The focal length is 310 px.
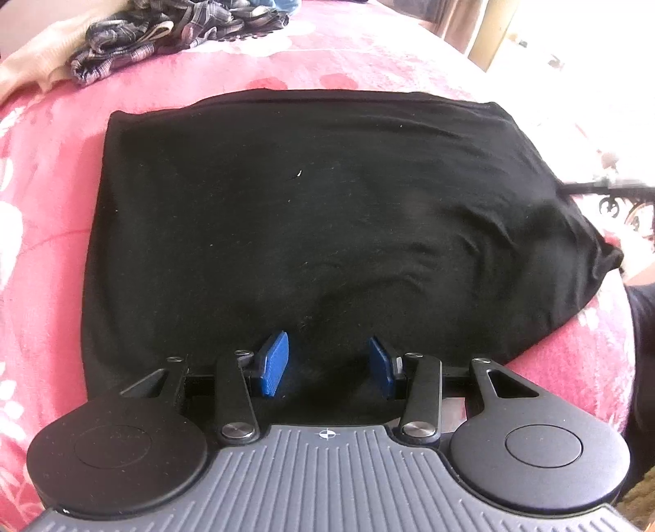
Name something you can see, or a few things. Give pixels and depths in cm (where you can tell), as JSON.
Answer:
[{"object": "beige garment", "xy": [32, 66]}, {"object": "black garment", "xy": [310, 213], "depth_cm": 18.5}, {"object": "pink bedspread", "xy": [44, 254]}]

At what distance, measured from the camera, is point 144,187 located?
161 millimetres

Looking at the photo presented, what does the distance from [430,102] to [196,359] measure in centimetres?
32.7

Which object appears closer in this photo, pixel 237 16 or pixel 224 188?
pixel 224 188

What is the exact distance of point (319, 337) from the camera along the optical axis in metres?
0.153

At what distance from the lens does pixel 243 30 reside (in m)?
0.338

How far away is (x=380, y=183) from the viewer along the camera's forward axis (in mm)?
212

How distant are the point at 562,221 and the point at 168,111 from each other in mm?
378

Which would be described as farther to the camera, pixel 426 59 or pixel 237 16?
pixel 426 59

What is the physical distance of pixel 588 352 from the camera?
179mm

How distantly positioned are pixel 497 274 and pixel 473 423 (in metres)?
0.166

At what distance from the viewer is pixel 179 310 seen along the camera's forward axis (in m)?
0.138

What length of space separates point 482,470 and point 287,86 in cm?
33.7

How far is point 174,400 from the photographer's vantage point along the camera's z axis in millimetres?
69

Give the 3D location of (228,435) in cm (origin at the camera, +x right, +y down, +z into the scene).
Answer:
(-2.3, 3.7, 5.8)

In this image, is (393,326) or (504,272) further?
(504,272)

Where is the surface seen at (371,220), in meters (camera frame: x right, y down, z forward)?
(0.024, -0.031, 0.194)

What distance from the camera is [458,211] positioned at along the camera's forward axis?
0.714 feet
